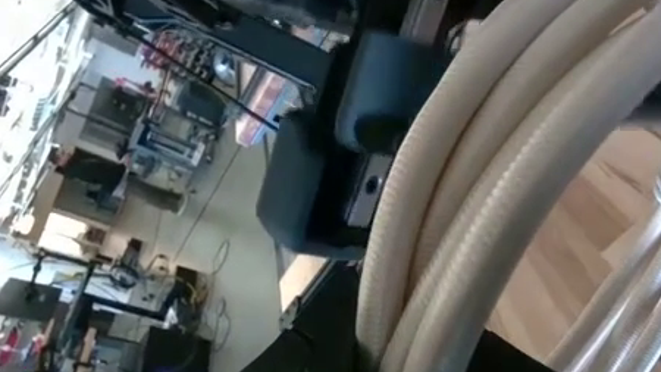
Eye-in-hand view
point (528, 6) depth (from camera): 3.0 in
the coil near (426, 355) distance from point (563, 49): 1.9 in
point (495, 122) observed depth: 2.8 in
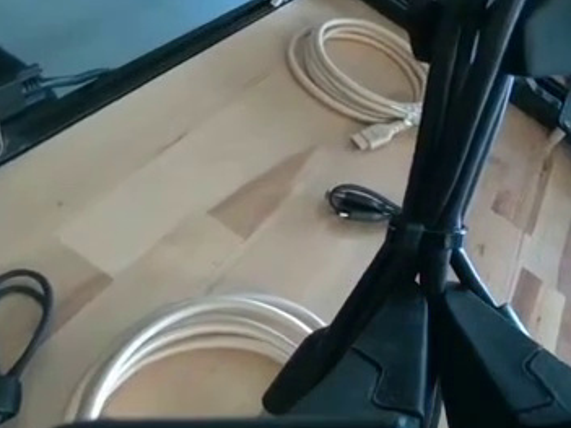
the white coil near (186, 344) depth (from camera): 11.5 in
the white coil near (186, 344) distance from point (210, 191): 4.4 in
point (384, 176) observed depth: 16.6 in
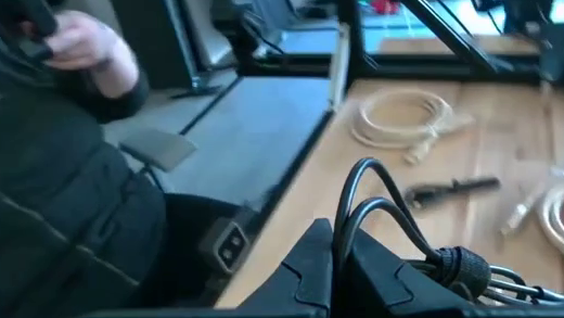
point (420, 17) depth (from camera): 21.8 in
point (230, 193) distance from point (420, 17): 54.0 in
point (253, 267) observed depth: 15.9 in
